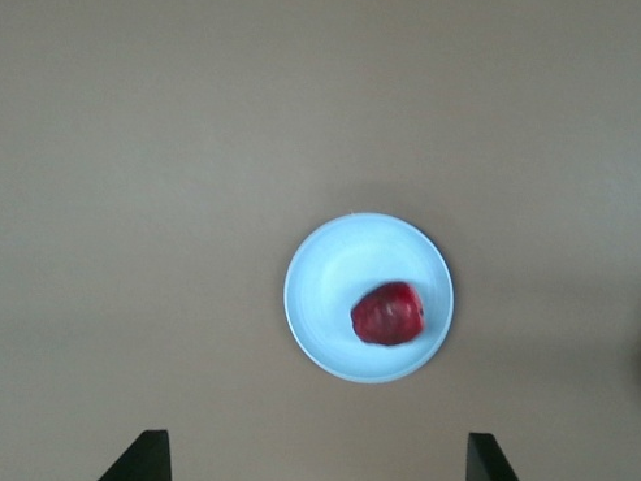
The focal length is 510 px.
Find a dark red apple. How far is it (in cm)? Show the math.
Position in the image: (388, 317)
Endpoints: (353, 323), (422, 306)
Size in the image = sqrt((422 - 353)^2 + (323 - 306)^2) = 71 px
Actual size: about 8.1 cm
Distance = focal length * actual size / size in the image = 510 * 8.1 / 71 = 58.2 cm
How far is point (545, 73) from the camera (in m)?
0.574
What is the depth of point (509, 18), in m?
0.573
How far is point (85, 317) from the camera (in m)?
0.654
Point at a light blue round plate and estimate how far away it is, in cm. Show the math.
Position in the image: (359, 252)
Endpoints: (285, 298), (453, 298)
Size in the image = 453 - 285 = 168 px
Actual size: about 19.8 cm
Distance = focal length * actual size / size in the image = 510 * 19.8 / 168 = 60.1 cm
